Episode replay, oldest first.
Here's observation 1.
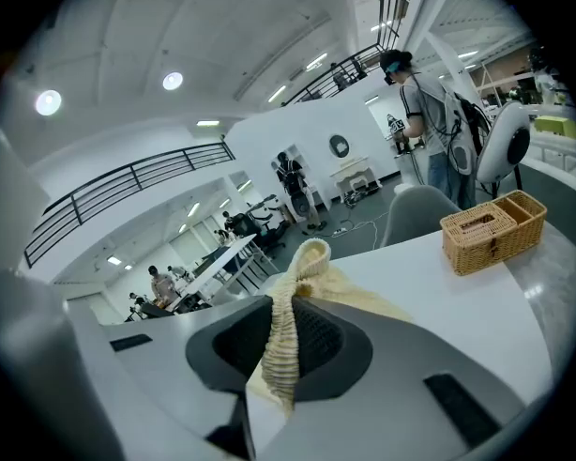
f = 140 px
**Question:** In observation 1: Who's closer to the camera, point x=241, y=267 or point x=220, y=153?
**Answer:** point x=241, y=267

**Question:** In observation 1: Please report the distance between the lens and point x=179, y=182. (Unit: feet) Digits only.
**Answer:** 9.4

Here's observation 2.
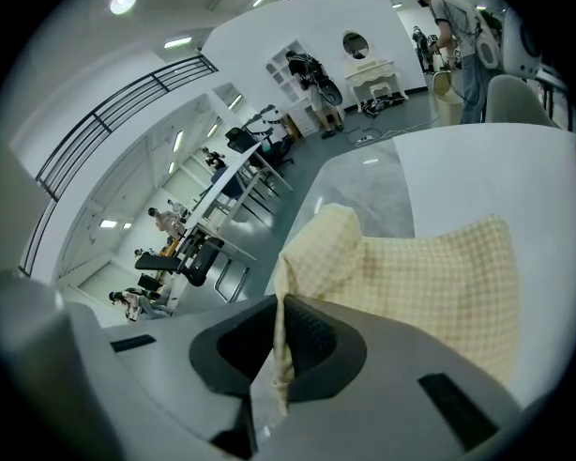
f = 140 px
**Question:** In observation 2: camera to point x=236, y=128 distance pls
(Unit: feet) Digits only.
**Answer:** 7.0

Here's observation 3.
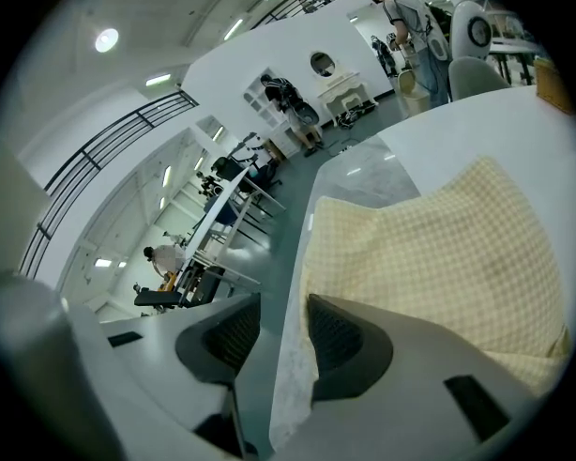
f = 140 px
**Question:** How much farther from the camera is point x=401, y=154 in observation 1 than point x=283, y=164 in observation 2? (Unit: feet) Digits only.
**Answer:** 4.2

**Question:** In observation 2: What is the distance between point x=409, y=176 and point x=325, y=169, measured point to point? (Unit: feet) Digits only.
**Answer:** 0.7

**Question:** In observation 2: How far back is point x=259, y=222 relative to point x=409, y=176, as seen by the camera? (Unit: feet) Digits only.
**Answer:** 5.8

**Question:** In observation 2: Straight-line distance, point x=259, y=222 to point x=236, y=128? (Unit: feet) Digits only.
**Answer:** 6.0

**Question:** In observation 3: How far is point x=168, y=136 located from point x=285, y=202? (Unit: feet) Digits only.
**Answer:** 10.1

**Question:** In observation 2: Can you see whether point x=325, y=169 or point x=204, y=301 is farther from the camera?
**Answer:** point x=204, y=301

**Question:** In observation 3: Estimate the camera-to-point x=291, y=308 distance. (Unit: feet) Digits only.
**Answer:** 0.7

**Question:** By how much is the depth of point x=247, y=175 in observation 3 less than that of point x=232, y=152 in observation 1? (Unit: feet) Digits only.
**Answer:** 5.9

